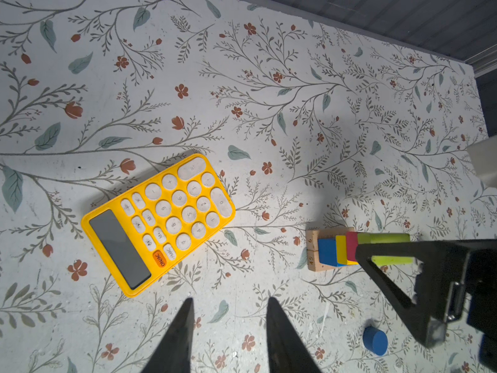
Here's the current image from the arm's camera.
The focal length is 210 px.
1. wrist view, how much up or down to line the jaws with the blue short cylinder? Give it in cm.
down 21.7
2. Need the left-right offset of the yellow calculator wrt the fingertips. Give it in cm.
left 7.3
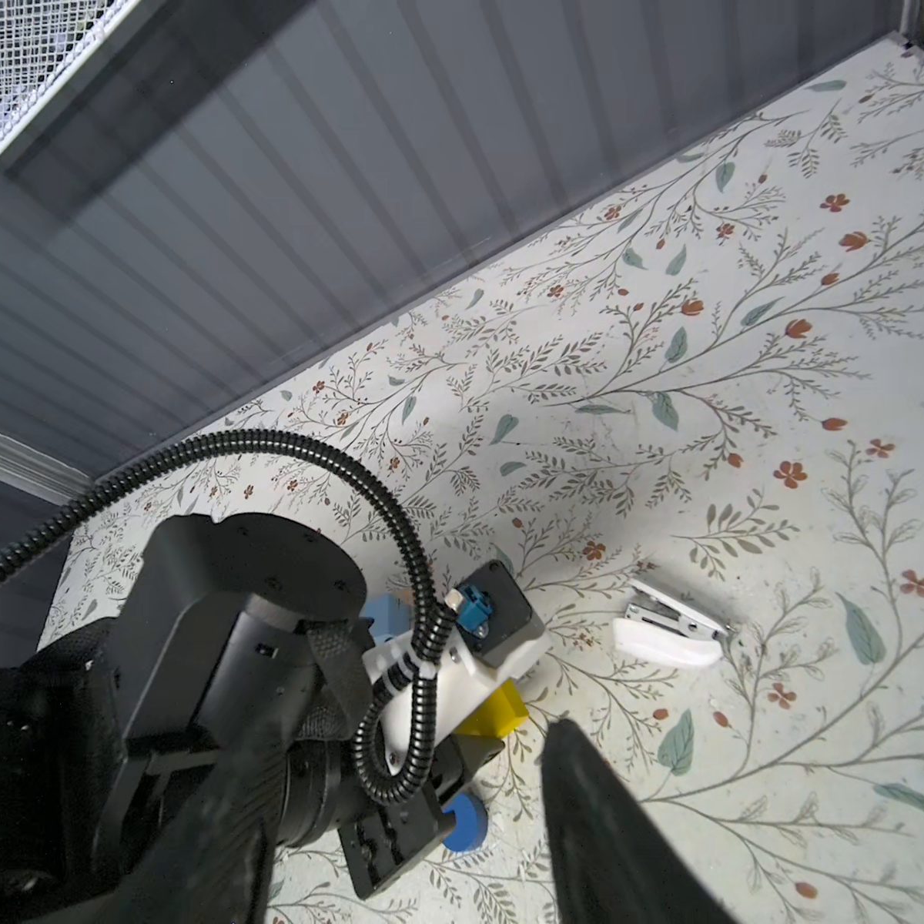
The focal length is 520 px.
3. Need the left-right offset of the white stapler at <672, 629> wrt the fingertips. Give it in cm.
right 15.4
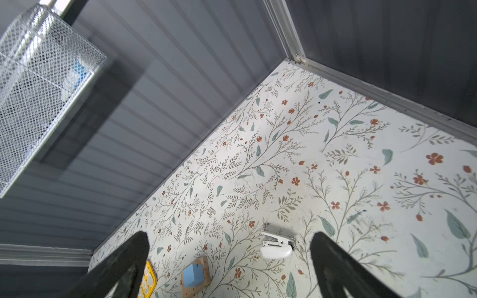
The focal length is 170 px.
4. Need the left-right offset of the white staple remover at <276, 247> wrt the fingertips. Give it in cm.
right 8.3
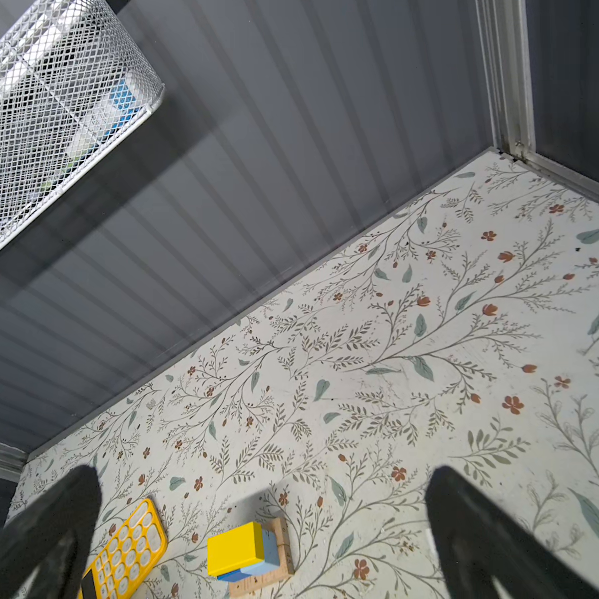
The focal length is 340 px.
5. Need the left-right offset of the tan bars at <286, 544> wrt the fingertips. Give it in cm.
right 2.8
